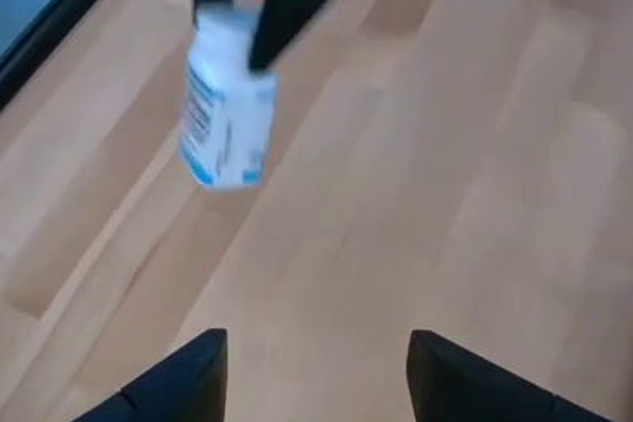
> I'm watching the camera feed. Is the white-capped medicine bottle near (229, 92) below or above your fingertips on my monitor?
The white-capped medicine bottle near (229, 92) appears above the fingertips in the shot.
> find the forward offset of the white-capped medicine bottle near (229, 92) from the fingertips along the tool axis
Around 168 millimetres forward.
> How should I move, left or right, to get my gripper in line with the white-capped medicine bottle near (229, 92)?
That's left.
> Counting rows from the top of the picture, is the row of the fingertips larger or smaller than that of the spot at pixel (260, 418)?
The row number is smaller for the fingertips.
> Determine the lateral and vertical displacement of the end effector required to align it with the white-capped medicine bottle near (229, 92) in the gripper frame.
You'd move 31 millimetres left and 52 millimetres up.
